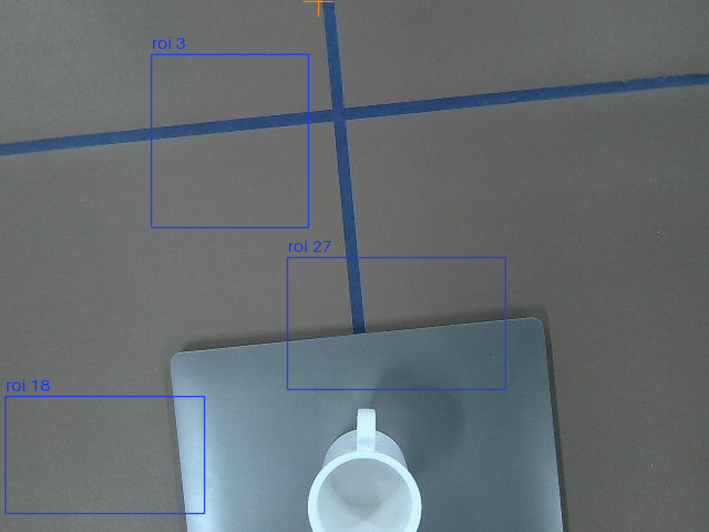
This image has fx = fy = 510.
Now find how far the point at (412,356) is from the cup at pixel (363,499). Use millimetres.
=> 122 millimetres
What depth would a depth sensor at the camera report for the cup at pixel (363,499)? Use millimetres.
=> 419 millimetres
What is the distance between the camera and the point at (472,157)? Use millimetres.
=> 435 millimetres
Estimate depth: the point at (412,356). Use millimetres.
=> 434 millimetres
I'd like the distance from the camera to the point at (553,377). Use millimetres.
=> 435 millimetres
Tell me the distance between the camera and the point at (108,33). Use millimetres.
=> 441 millimetres
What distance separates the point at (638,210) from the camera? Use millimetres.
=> 431 millimetres
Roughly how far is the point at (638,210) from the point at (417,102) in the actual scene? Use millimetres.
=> 207 millimetres
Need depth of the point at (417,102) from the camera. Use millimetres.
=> 435 millimetres
